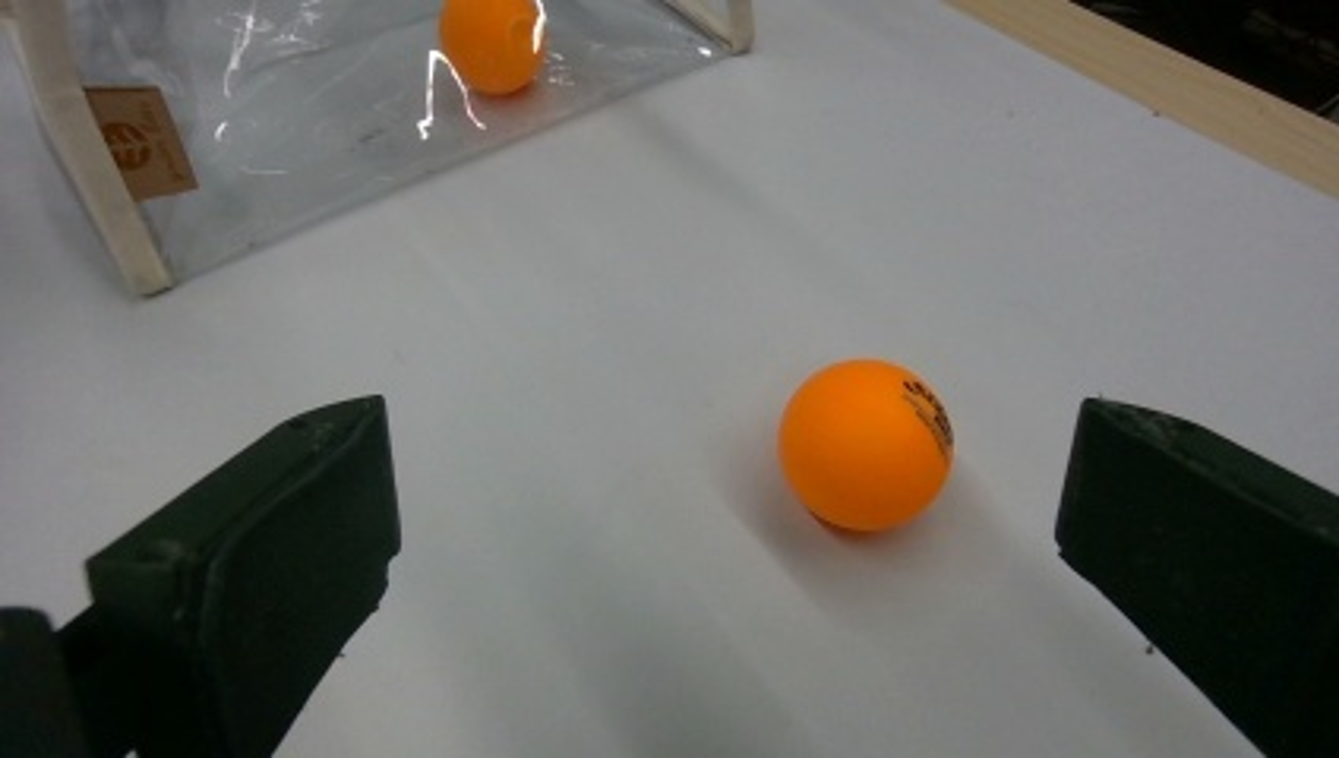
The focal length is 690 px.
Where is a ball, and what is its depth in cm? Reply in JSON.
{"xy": [866, 443], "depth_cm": 14.5}
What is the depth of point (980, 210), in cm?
24.1
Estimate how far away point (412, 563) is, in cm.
16.5
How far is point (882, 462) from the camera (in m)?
0.144
